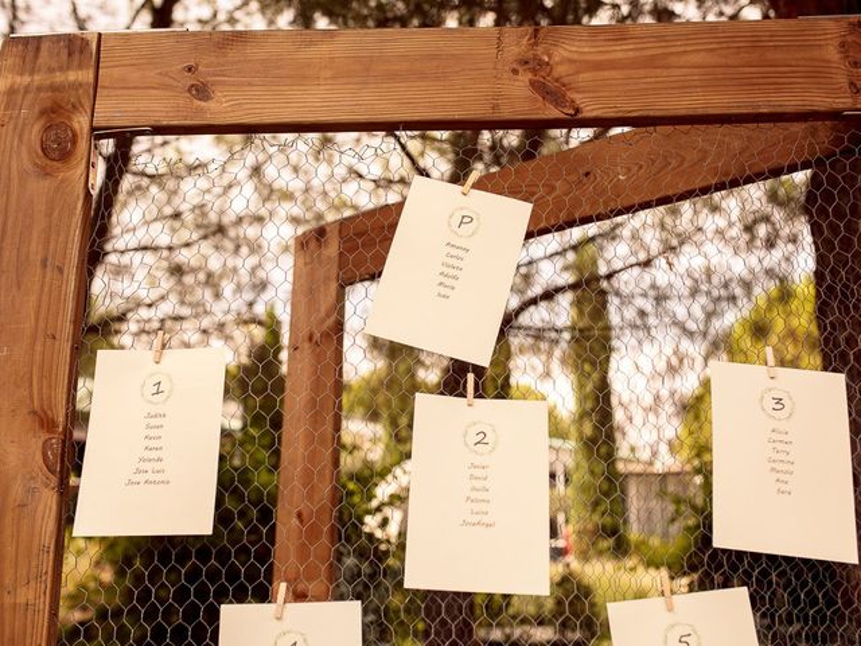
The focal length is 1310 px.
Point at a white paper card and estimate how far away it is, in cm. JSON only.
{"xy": [479, 497], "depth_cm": 164.0}
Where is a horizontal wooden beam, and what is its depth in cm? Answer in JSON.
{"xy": [619, 178], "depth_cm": 199.3}
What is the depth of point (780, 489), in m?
1.66
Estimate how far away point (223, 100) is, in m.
1.67
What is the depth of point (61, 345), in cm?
162.7
